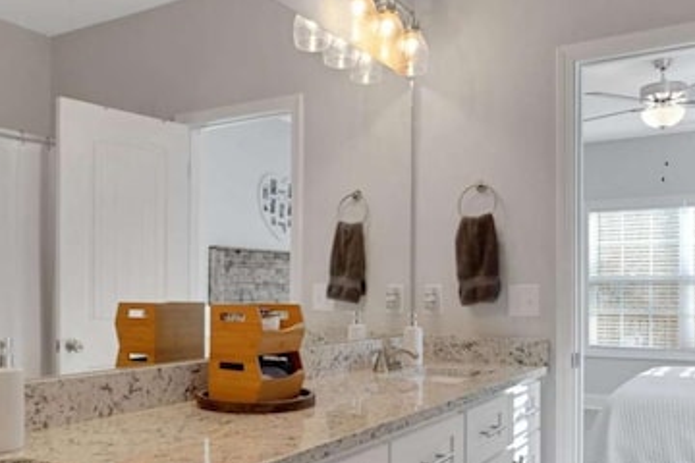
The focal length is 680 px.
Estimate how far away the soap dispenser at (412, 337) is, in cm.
249.4
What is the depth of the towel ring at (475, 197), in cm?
269.1
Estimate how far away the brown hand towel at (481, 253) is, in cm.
262.9
